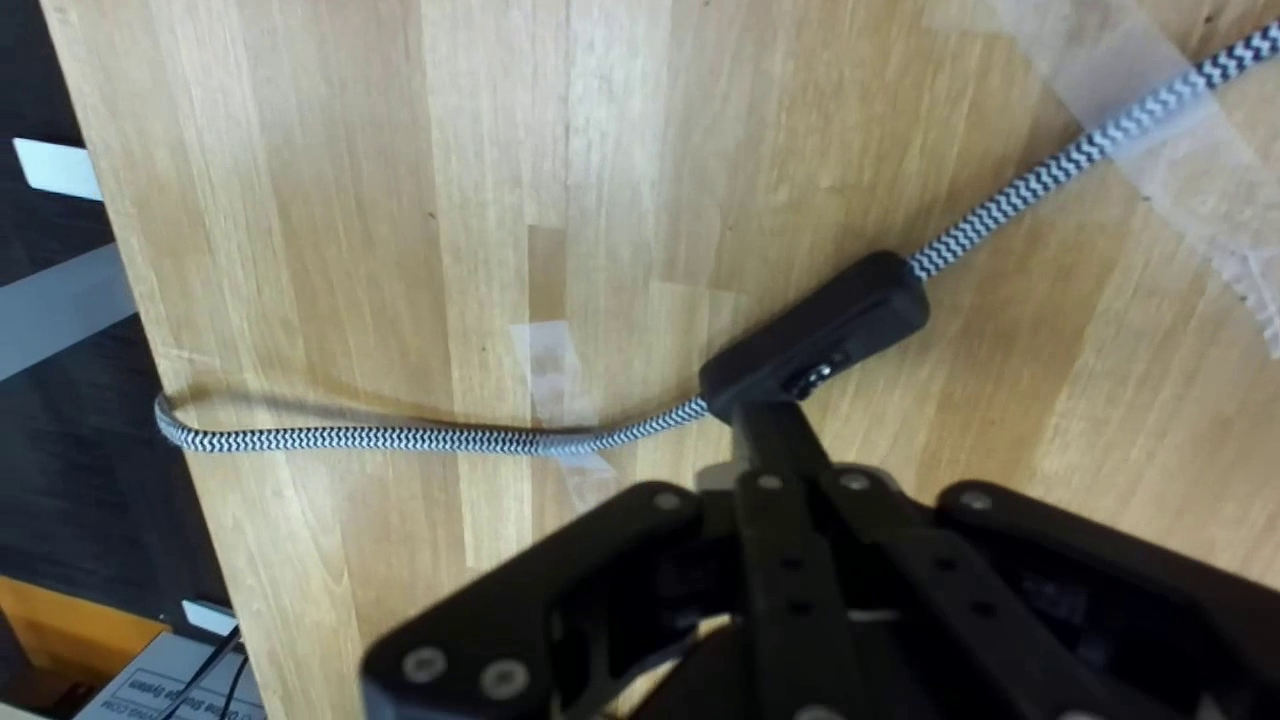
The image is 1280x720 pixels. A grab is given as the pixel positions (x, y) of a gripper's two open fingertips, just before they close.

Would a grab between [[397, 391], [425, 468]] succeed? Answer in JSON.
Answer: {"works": true}

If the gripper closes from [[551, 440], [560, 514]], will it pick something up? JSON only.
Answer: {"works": false, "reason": "finger_hits_object"}

